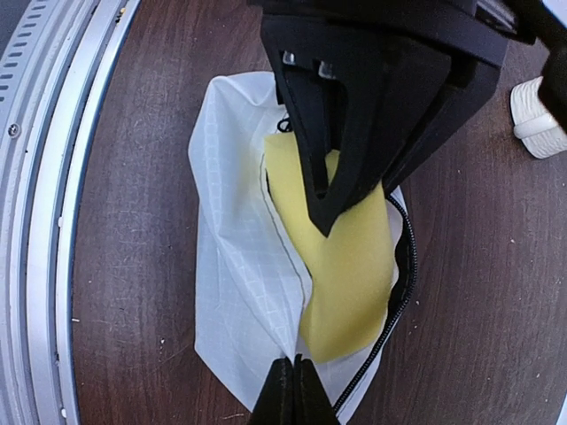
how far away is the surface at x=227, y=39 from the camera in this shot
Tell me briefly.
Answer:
216 millimeters, roughly.
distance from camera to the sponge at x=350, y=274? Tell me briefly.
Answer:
Its depth is about 100 millimeters.
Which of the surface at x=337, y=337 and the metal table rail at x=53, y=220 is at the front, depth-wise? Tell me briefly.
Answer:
The surface at x=337, y=337, by the look of it.
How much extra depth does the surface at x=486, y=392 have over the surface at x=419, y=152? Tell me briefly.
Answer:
Close to 165 millimeters.
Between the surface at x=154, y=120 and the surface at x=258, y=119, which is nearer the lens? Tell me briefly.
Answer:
That's the surface at x=258, y=119.
